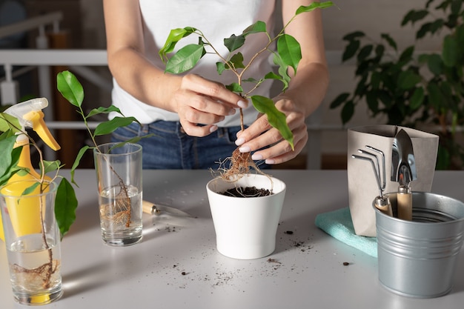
Q1. how far apart the yellow spray nozzle at (41, 128) and the plant cutting in glass at (101, 129)
A1. about 10 cm

Q2. Is the plant cutting in glass at (101, 129) small enough across to fit a 5.2 cm opening? (yes/no)
A2. no

Q3. Not the length, the width: how wide is the garden tool at (403, 172)?
A3. about 4 cm

Q4. Let me know the length of the plant cutting in glass at (101, 129).
A4. about 27 cm

Q5. Can you estimate how wide the paper bag actually is?
A5. about 16 cm

Q6. please estimate depth for the yellow spray nozzle
A6. about 149 cm

Q7. is the white ceramic pot thinner than 7 cm across
(yes/no)
A7. no

